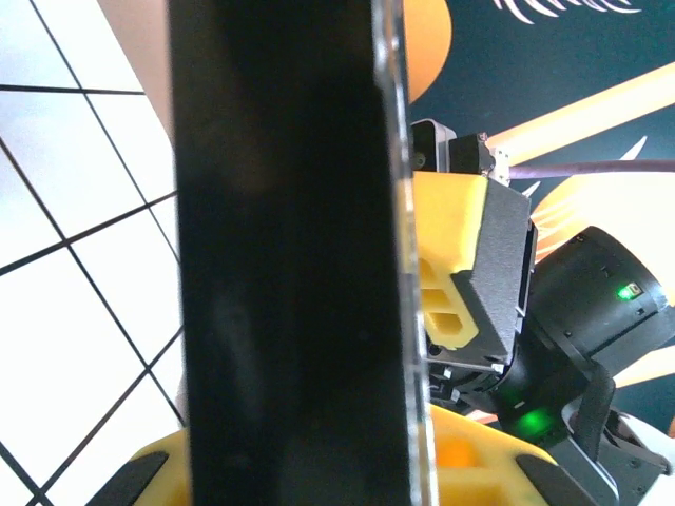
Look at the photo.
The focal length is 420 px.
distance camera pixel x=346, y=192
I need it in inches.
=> Looks like 2.0 in.
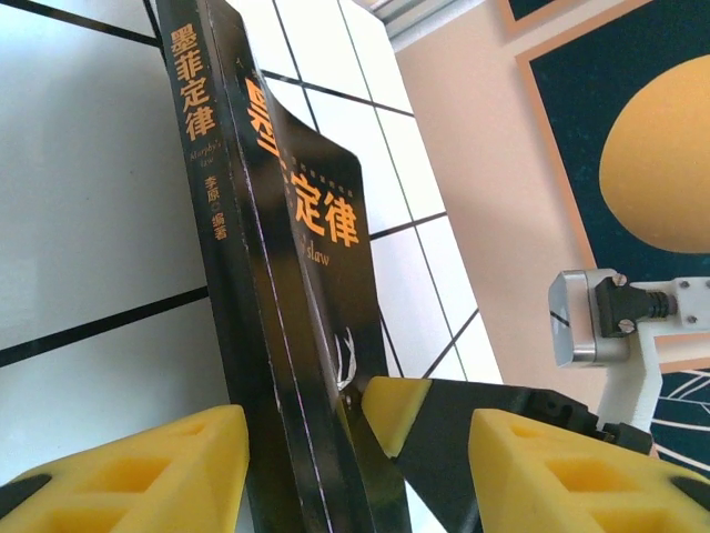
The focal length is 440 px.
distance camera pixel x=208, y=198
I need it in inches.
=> Looks like 4.5 in.
